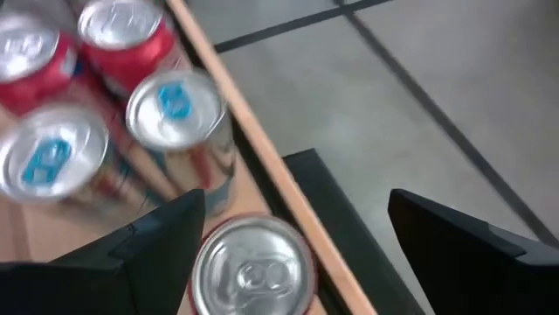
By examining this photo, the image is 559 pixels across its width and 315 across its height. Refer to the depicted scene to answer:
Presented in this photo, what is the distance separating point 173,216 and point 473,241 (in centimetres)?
7.7

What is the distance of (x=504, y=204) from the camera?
121.9cm

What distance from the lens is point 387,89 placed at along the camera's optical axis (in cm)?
147.3

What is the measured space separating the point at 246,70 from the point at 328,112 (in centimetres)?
48.3

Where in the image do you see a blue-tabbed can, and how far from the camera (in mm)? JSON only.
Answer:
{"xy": [175, 110], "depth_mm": 151}

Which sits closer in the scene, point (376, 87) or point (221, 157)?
point (221, 157)

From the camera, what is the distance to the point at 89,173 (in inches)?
5.25

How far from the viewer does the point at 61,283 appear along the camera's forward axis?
0.04m

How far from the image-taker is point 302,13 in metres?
1.71

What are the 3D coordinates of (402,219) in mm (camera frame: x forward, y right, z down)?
(99, 43, 23)

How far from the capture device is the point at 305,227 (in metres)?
0.28

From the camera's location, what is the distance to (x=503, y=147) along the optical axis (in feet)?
4.42

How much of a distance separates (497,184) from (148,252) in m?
1.57

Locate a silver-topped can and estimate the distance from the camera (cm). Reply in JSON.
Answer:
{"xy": [253, 268], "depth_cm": 12.6}

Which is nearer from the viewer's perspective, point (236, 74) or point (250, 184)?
point (250, 184)

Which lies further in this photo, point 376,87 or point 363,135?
point 376,87

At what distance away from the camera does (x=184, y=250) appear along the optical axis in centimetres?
8.6

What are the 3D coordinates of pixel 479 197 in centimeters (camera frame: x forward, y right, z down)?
(122.8, 88.5, 18.9)

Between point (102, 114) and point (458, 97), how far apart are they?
1.68 m
